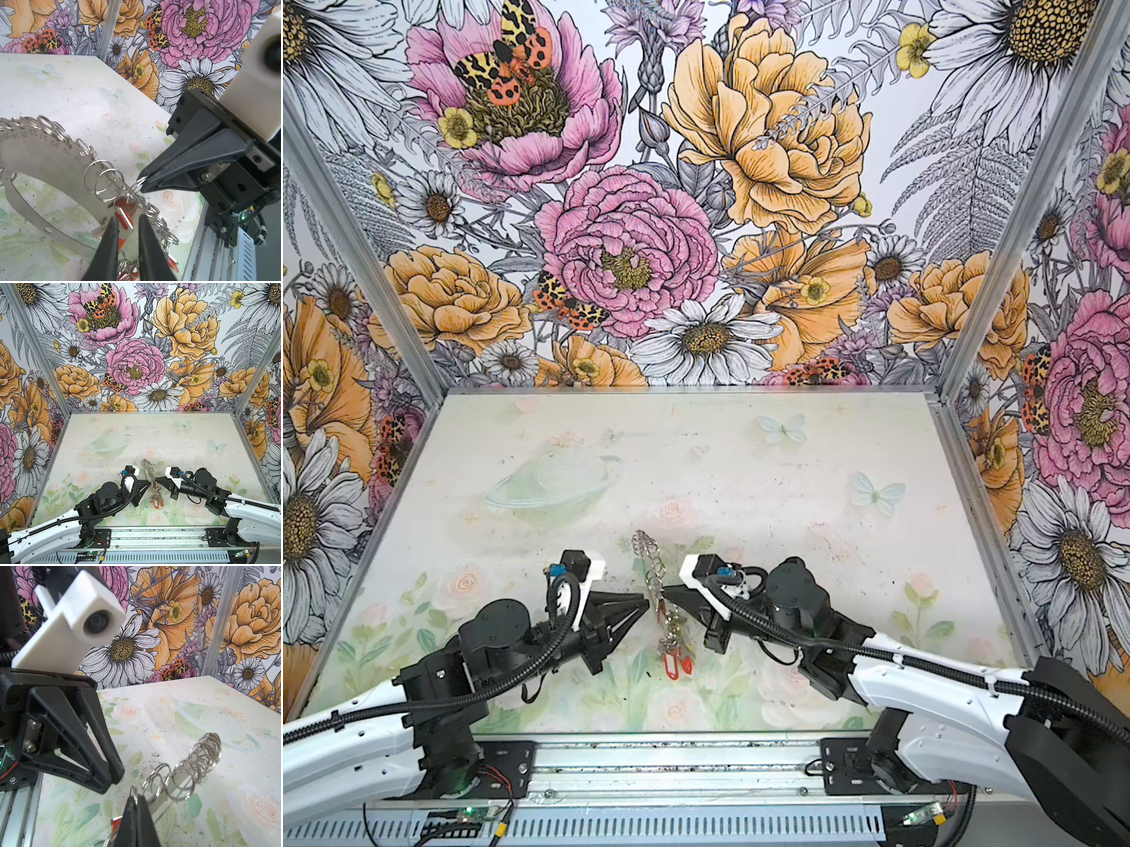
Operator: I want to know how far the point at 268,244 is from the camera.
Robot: It's 0.409 m away.
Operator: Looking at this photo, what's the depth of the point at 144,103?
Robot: About 0.637 m from the camera.
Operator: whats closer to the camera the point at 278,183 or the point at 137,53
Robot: I'd say the point at 278,183.
